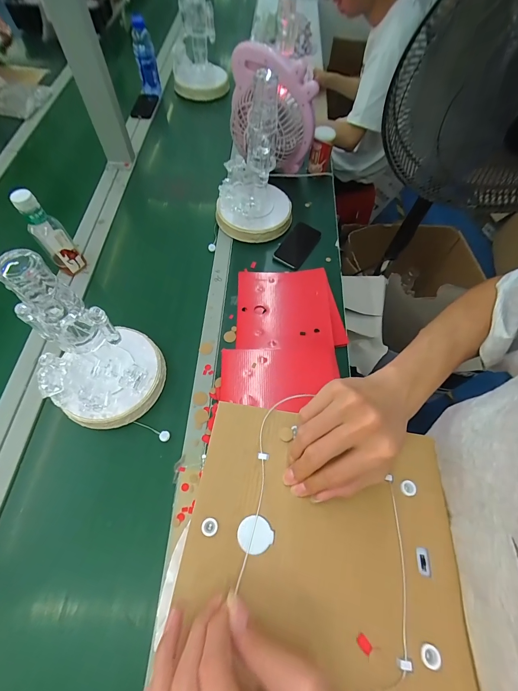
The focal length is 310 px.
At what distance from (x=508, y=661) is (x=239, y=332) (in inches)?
24.30

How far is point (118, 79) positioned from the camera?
1.74 meters

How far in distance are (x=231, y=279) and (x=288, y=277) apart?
5.99 inches

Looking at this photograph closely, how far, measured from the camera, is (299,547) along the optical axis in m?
0.25

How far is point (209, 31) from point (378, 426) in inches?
67.08

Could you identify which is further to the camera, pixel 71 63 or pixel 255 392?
pixel 71 63

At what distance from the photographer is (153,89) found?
48.62 inches

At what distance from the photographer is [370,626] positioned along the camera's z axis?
22.4 cm

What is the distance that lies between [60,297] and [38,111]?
130.2 cm

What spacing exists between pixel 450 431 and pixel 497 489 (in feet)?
0.28

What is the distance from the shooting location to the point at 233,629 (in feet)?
0.61

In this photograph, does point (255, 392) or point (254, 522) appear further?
point (255, 392)

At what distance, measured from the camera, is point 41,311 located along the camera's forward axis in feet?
1.42

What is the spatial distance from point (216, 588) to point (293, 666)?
7.2 cm

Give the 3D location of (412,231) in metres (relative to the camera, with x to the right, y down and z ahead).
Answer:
(0.376, -0.280, 0.761)

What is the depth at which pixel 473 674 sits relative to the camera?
210 mm

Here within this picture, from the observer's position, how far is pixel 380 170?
1.24 meters

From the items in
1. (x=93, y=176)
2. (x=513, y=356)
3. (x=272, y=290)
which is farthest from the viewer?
(x=93, y=176)

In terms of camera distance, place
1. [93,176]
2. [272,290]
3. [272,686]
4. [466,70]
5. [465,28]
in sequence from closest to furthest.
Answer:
[272,686], [465,28], [466,70], [272,290], [93,176]

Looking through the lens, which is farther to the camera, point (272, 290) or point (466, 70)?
point (272, 290)

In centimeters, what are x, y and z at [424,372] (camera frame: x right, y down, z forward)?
(16.5, 2.7, 30.8)

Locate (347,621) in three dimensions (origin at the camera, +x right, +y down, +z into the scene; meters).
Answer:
(0.064, 0.200, 0.225)

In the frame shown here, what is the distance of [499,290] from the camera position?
0.35 m
